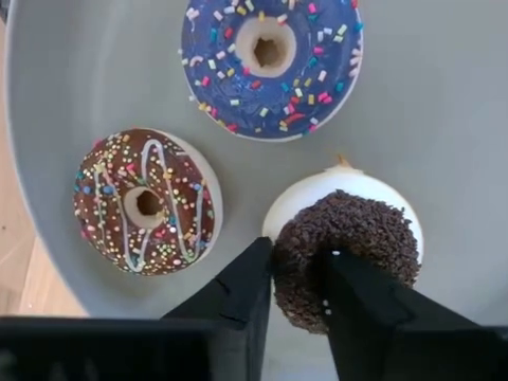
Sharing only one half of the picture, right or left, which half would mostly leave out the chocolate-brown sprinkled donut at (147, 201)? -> right
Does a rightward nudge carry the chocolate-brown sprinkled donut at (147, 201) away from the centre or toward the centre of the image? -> toward the centre
